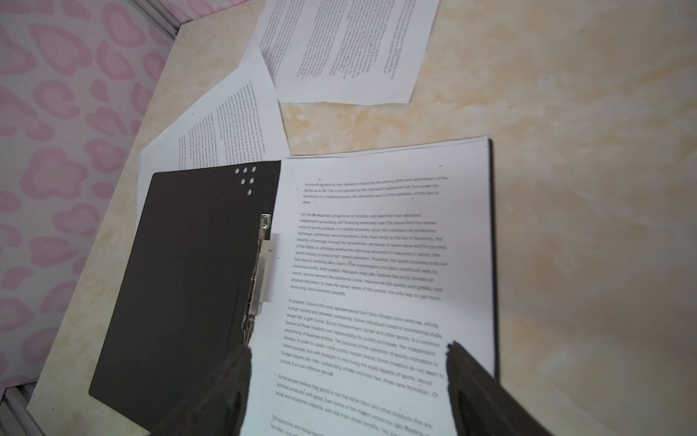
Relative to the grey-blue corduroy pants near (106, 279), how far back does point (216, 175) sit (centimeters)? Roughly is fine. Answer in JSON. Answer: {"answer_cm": null}
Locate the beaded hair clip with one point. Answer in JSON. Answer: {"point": null}
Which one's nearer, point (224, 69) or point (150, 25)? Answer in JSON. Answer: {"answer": "point (224, 69)"}
